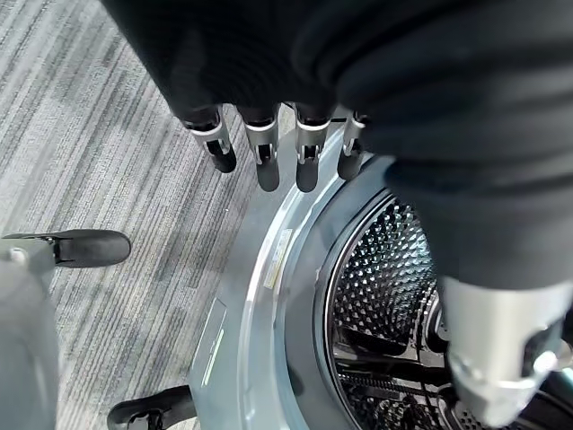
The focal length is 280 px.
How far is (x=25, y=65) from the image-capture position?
0.46m

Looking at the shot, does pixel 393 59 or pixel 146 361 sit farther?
pixel 146 361

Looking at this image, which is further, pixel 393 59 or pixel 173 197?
pixel 173 197

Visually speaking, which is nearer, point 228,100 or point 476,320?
point 476,320

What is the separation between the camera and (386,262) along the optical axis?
554 millimetres

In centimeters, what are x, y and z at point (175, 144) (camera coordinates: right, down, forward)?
(-20.9, -13.1, 54.5)

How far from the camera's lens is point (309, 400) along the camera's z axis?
0.875 feet

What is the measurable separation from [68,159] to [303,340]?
47.6 cm

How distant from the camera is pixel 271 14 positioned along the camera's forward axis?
51 mm

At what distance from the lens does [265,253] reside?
1.275 ft

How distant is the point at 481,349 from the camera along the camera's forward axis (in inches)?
2.54

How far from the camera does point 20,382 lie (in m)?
0.18

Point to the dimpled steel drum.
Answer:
(376, 279)

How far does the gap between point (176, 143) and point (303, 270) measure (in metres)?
0.36

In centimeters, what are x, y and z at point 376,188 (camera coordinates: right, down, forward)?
(10.4, -2.9, 32.4)

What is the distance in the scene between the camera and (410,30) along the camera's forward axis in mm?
44

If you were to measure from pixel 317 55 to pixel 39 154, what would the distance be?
0.58 metres

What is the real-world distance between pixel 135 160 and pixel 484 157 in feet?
1.86
